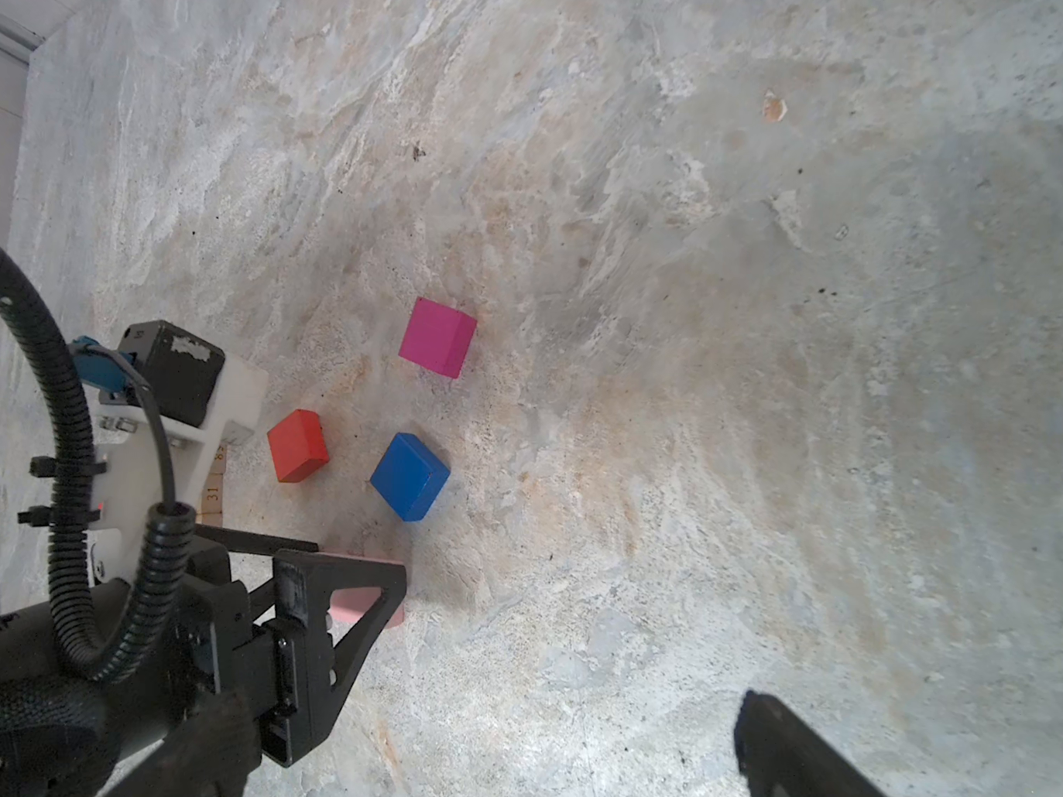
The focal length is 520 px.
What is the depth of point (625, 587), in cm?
20.9
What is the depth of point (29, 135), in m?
0.586
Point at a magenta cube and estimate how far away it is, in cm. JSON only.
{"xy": [436, 341], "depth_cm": 25.2}
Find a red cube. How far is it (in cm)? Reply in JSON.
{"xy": [296, 441], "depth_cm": 29.4}
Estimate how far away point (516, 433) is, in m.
0.241
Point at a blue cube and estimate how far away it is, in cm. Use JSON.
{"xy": [410, 477], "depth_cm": 25.1}
